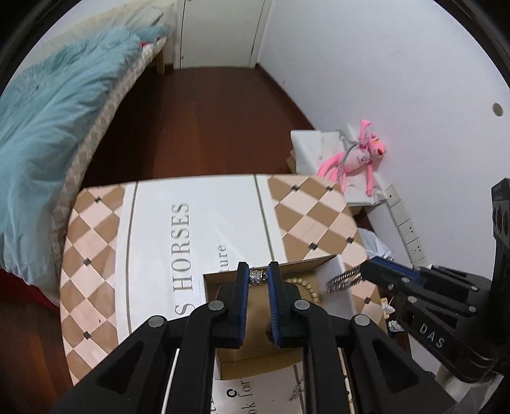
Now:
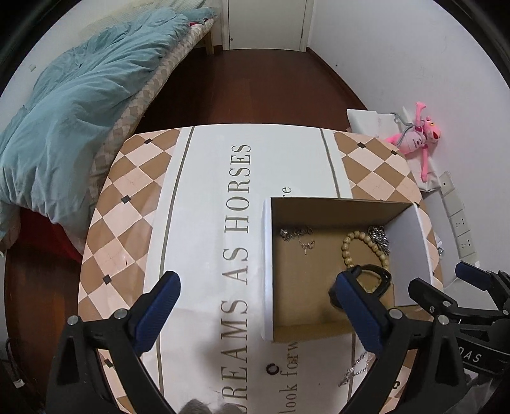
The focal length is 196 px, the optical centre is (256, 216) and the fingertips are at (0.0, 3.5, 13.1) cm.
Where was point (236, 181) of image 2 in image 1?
[178, 243]
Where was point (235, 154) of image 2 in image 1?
[175, 215]
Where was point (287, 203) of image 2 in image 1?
[217, 276]
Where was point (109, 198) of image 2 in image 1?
[73, 260]
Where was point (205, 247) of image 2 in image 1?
[160, 304]
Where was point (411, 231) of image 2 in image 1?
[335, 277]
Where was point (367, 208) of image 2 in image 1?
[290, 266]
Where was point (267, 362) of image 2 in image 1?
[226, 388]
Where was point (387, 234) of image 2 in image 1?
[316, 277]
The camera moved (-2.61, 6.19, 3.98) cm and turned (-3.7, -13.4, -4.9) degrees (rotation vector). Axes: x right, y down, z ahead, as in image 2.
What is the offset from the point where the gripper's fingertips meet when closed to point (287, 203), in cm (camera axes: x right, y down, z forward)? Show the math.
In image 1: (217, 276)
Lens distortion: small
Corrected for the turn = (217, 276) rotated by (3.7, 13.4, 4.9) degrees = (259, 260)
Parallax in y = 260 - 203 = 57 px
Pixels from centre = 260 - 216 = 44 px
Depth = (focal length * move down - pixels from centre * move ahead) / parallax = (196 * 6.19 - 44 * 3.98) / 57 = (1213.24 - 175.12) / 57 = 1038.12 / 57 = 18.2 cm
Right of the camera = (x - centre x) * depth / focal length = (287 - 256) * 18.2 / 196 = 2.9 cm
Down from the camera = (y - centre y) * depth / focal length = (203 - 216) * 18.2 / 196 = -1.2 cm
From the fingertips = (right, down, depth) - fingertips = (2.9, -1.2, 18.2) - (0.0, 3.5, 13.1) = (2.9, -4.7, 5.1) cm
Between the fingers? no
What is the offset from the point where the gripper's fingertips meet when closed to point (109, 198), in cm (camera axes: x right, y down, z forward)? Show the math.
In image 1: (73, 260)
Lens distortion: too large to triangulate
Estimated depth: about 24.0 cm
Right of the camera: about -22.9 cm
Down from the camera: about -2.7 cm
From the fingertips = (right, down, depth) - fingertips = (-22.9, -2.7, 24.0) - (0.0, 3.5, 13.1) = (-22.9, -6.2, 10.9) cm
Between the fingers? no
